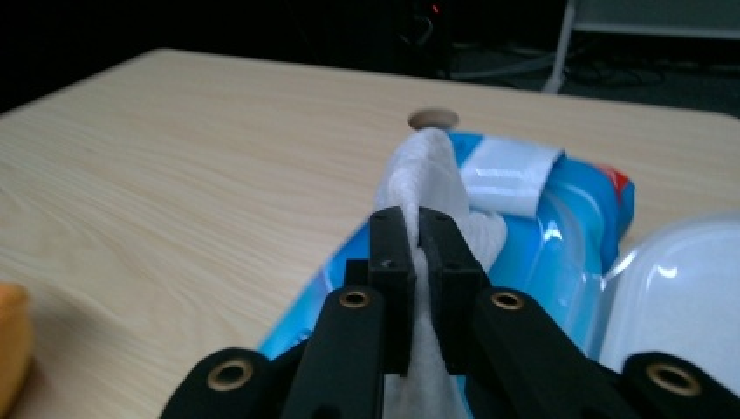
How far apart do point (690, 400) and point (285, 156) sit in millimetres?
335

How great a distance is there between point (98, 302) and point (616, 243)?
0.30 m

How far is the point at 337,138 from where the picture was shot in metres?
0.37

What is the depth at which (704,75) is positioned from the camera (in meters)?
1.71

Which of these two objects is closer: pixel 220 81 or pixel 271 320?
pixel 271 320

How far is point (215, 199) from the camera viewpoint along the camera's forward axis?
31.7 cm

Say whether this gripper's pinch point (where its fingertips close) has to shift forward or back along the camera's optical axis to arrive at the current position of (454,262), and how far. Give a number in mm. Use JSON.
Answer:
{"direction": "back", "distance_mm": 36}

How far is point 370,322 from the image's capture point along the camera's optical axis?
6.2 cm

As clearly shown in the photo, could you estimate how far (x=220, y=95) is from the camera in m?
0.48

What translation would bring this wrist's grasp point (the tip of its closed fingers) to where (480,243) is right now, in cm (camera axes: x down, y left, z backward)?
(0.6, -3.3, -3.2)

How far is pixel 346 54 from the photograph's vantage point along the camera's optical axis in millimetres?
1631

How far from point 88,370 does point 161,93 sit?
1.324ft

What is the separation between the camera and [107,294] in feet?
0.83

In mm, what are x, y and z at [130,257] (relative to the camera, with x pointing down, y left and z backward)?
(35, 176, -277)

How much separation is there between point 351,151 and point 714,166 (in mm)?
278

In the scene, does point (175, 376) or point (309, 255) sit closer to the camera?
point (175, 376)

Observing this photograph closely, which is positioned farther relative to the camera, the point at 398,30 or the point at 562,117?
the point at 398,30

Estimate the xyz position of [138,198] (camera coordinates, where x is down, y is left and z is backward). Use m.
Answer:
(-0.010, 0.203, -0.332)

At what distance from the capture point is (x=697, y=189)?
0.853 feet

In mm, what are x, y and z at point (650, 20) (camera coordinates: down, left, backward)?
(-744, -1101, -1479)

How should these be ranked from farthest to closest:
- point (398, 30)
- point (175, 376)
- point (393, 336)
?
point (398, 30) > point (175, 376) > point (393, 336)

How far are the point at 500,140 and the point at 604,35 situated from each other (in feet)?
7.14

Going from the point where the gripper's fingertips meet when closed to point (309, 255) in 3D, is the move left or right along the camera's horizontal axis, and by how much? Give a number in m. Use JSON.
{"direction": "left", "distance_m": 0.049}

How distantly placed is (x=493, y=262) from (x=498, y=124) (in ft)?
0.79

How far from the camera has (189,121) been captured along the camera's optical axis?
43.4cm

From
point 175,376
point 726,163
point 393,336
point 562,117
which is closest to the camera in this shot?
point 393,336

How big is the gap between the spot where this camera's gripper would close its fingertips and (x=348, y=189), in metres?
0.20
